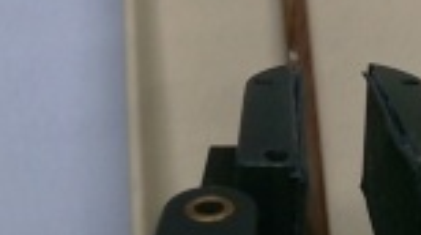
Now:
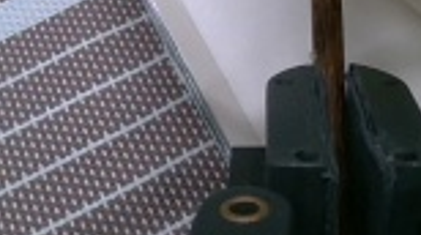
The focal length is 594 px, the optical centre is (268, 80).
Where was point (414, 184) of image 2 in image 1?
on the gripper
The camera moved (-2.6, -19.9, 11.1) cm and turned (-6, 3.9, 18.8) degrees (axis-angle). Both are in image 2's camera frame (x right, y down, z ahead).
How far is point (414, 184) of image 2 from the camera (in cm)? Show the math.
Same point in image 1: it moves with the camera, so can't triangulate
Depth by eye ≈ 7.2 cm
